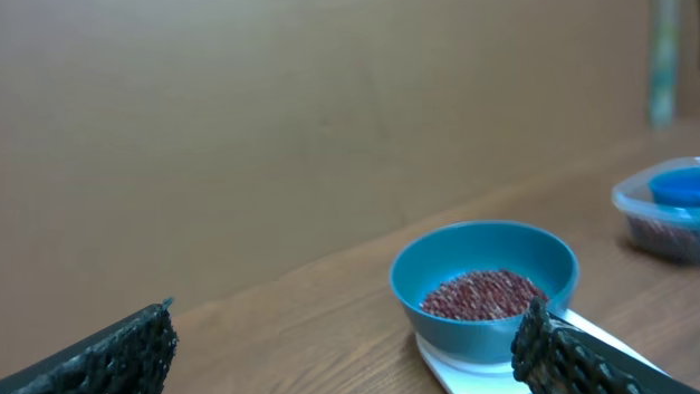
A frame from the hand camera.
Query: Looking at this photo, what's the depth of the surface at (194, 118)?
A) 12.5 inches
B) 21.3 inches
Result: B
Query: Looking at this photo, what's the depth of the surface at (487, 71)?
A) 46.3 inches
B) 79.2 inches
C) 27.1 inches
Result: C
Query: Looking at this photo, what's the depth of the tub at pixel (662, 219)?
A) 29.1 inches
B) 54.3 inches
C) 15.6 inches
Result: C
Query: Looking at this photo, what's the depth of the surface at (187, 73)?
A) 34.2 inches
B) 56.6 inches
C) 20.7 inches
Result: C
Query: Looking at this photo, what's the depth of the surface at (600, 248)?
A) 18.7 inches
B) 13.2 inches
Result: A
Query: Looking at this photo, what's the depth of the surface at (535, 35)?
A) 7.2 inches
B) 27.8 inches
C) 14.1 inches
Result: B
